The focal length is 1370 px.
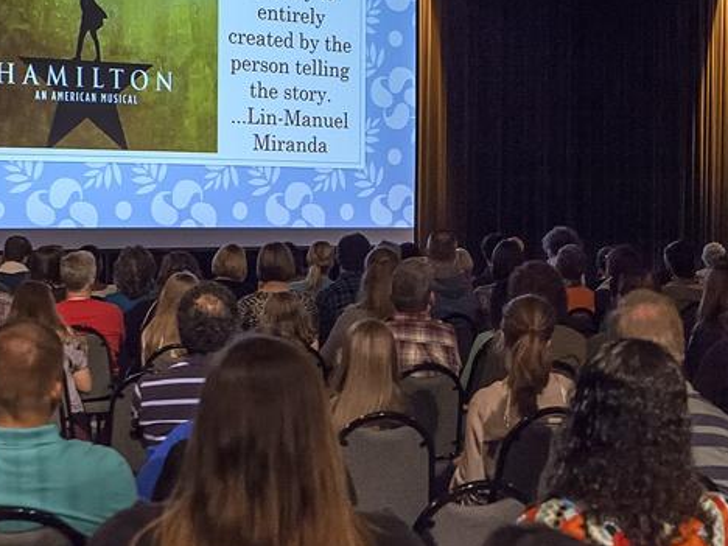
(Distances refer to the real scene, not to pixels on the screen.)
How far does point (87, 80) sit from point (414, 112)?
3.50 metres

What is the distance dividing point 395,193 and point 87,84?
3381mm

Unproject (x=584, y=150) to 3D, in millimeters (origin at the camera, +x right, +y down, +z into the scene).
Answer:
(2777, -1549, 17179)

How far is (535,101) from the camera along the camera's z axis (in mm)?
16697

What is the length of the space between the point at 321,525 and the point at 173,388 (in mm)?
2508

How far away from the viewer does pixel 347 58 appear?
12.9 metres

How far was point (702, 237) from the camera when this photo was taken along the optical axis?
18.1m

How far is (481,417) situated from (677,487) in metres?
1.98

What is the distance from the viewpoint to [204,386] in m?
2.32

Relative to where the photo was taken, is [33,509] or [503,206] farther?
[503,206]

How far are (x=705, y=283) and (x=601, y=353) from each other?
3.62 metres

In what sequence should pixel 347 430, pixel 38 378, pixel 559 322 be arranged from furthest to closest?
pixel 559 322, pixel 347 430, pixel 38 378

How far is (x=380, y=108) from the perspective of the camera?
43.5ft

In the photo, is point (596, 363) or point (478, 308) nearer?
point (596, 363)

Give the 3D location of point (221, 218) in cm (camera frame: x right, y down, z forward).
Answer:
(-127, -49, 1228)

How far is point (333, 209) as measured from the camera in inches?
511

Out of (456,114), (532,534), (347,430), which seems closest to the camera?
(532,534)

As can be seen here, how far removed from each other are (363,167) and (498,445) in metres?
8.79

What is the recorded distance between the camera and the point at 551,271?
6753 mm

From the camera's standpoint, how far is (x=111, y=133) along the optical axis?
38.3 ft

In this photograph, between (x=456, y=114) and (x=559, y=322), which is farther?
(x=456, y=114)

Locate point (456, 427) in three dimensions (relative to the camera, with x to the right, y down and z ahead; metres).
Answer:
(0.38, 0.64, 5.63)

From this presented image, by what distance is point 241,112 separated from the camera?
12.3 meters
